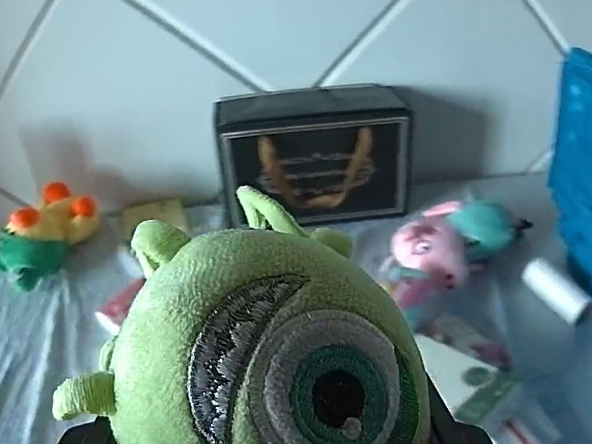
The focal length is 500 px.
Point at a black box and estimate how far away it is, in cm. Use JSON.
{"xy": [314, 153], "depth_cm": 66.7}
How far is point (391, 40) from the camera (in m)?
0.703
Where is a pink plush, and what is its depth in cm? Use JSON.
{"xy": [436, 254], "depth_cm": 56.7}
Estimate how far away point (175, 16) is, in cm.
66.0
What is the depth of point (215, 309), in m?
0.076
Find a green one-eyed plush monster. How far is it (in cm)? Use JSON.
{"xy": [275, 400], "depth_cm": 7.2}
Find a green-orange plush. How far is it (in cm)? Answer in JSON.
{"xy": [43, 234], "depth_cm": 66.6}
